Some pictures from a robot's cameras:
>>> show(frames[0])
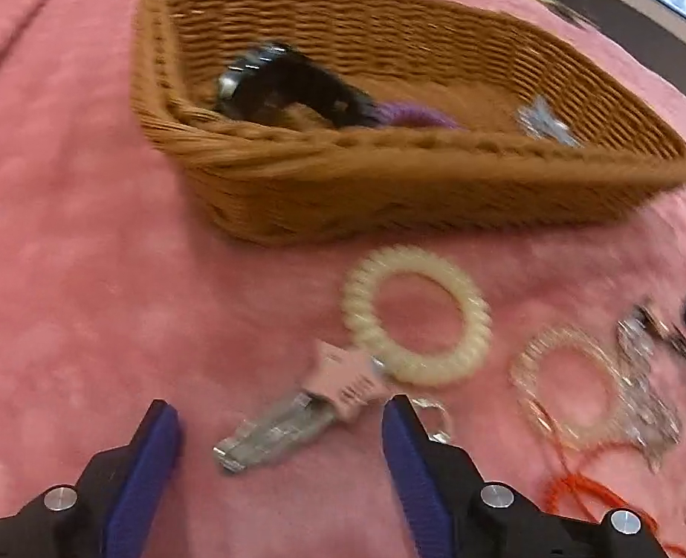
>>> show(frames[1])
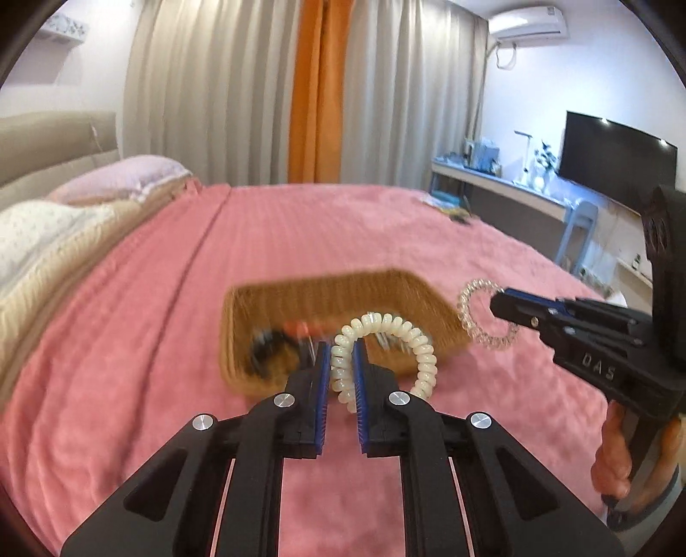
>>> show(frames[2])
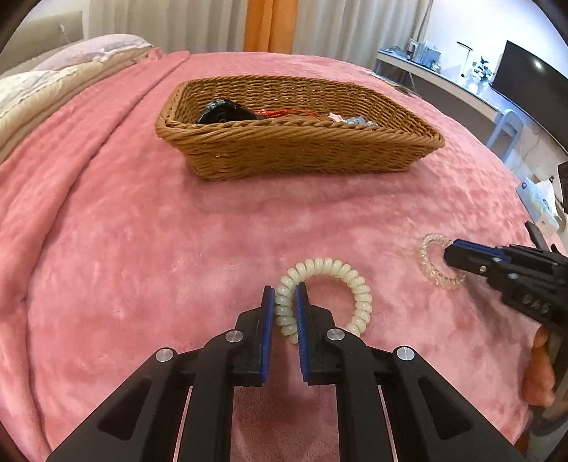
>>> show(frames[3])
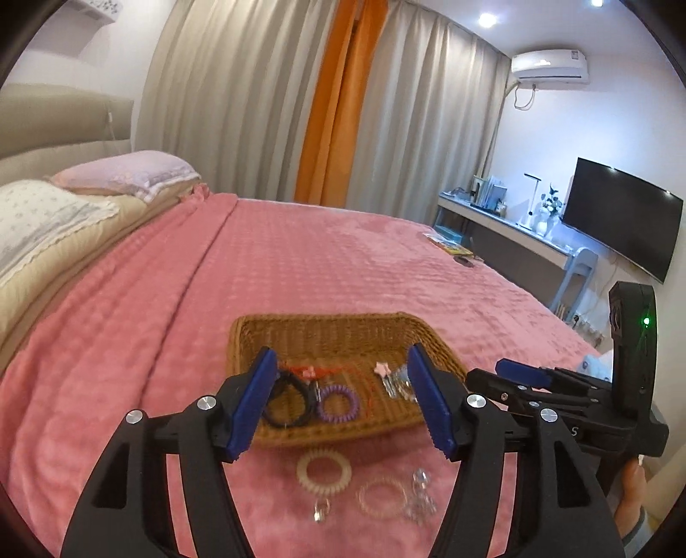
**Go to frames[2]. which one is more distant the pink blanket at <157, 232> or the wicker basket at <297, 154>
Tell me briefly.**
The wicker basket is further away.

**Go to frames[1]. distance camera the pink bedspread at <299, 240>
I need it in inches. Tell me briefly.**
Estimated at 25.9 in.

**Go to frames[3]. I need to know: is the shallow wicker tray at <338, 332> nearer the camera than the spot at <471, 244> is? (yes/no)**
Yes

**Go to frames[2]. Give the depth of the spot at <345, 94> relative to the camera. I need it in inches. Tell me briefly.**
The spot at <345, 94> sits about 11.5 in away.

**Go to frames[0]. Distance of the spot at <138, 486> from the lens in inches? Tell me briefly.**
The camera is 3.1 in from the spot at <138, 486>.

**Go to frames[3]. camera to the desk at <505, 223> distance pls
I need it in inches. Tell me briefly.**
Its depth is about 58.4 in.

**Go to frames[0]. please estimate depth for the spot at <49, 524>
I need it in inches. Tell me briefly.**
The camera is 2.3 in from the spot at <49, 524>.

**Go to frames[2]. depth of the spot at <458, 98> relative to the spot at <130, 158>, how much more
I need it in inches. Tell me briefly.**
I'd say 38.6 in.

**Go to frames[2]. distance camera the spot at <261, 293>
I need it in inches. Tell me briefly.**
Looks like 5.0 in.

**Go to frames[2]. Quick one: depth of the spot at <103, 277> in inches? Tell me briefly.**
About 4.4 in from the camera.

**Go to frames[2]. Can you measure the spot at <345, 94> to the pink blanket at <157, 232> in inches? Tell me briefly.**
Best guess: 12.5 in.

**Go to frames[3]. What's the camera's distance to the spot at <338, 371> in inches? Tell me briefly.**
It's about 13.7 in away.

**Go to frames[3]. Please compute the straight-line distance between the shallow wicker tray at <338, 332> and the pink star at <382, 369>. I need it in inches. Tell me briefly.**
About 3.3 in, straight-line.

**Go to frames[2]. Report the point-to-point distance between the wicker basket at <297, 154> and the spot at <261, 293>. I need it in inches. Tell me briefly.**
That's roughly 4.4 in.

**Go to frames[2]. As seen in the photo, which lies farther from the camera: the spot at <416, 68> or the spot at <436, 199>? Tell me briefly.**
That would be the spot at <416, 68>.

